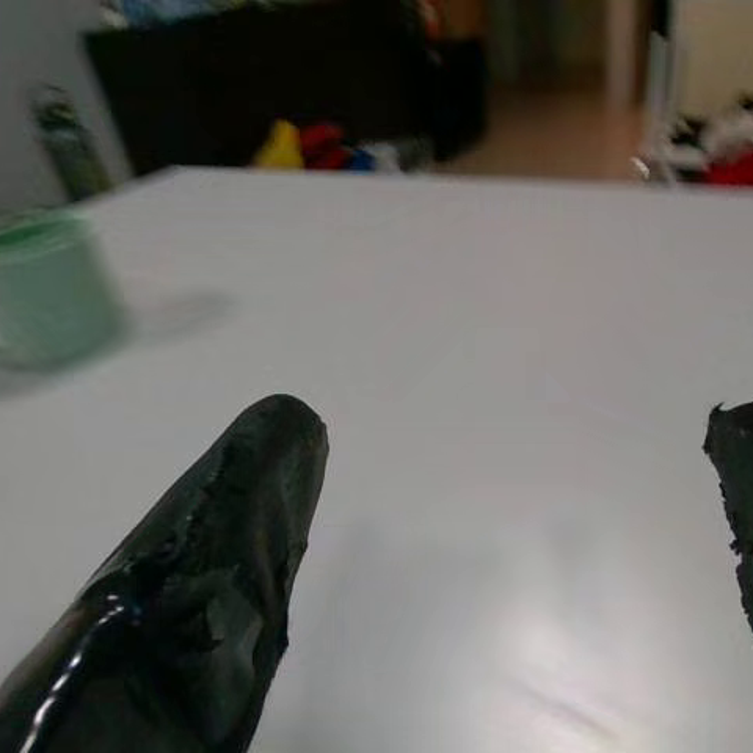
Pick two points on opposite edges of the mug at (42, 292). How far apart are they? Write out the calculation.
True span ≈ 10.1 cm
Edge pixels: (12, 218), (71, 360)
Span in pixels = √((71 - 12)² + (360 - 218)²) = 154 px
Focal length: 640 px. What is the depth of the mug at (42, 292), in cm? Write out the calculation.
Depth = focal length · true span / span in pixels = 640 · 10.1 / 154 = 42.0 cm
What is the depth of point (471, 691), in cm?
20.1
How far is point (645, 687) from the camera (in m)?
0.196
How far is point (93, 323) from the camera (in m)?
0.422
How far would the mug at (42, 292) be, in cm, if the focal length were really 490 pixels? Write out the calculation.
Depth = focal length · true span / span in pixels = 490 · 10.1 / 154 = 32.1 cm
